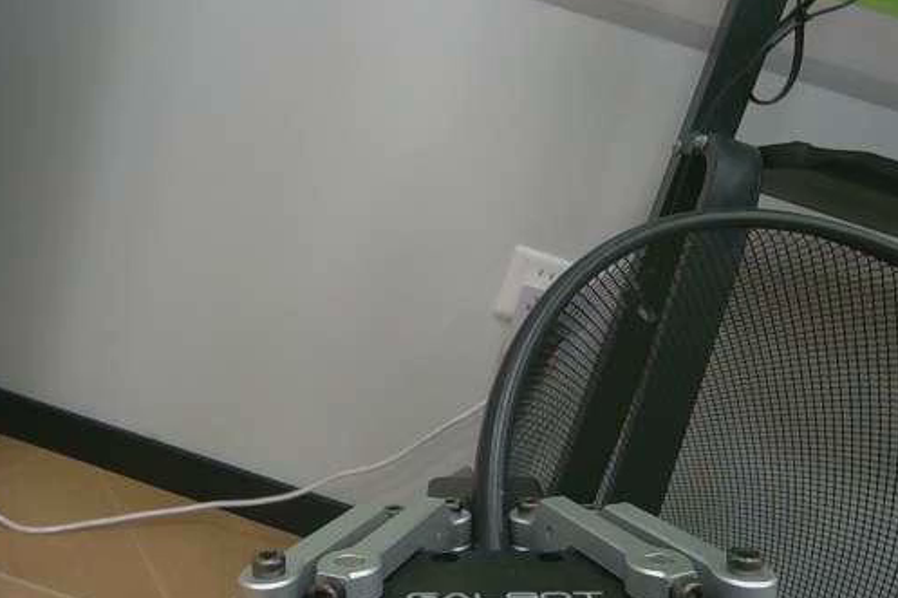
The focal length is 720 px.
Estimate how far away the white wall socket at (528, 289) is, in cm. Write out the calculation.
Actual size: about 8.3 cm
Opposite edges: (516, 323), (542, 253)
Apparent size = sqrt((542 - 516)^2 + (323 - 253)^2) = 75 px
Depth = focal length * actual size / apparent size = 720 * 8.3 / 75 = 79.7 cm
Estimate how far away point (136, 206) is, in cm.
84.0
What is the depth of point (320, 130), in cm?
80.4
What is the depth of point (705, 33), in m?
0.75
